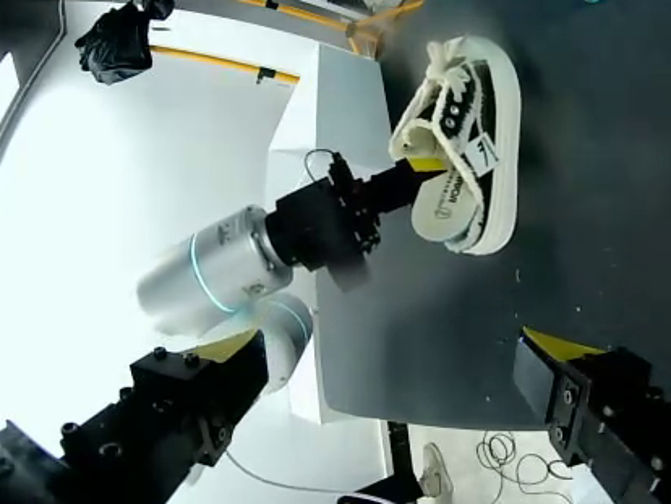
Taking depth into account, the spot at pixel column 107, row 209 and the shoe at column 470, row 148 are 1728 millimeters apart.
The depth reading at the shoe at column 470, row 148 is 280 millimeters.
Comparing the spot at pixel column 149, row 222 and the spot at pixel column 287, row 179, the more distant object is the spot at pixel column 149, row 222.
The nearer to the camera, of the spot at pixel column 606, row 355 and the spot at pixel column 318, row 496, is the spot at pixel column 606, row 355.
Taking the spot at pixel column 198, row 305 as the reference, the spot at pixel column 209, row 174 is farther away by 1325 millimeters.
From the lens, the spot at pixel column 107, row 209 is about 1438 millimeters away.
